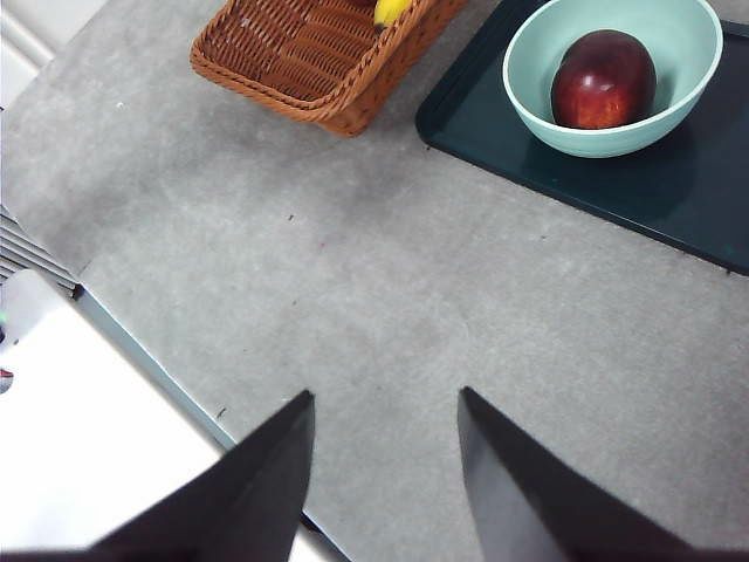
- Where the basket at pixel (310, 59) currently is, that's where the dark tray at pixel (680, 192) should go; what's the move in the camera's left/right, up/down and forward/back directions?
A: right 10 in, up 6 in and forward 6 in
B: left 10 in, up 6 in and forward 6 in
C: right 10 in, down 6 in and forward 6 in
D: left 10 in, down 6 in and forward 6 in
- B
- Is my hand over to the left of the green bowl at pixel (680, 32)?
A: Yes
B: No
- A
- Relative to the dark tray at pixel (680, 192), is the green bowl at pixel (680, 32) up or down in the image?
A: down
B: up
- B
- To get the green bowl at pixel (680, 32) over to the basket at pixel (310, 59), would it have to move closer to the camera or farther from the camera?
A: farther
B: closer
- A
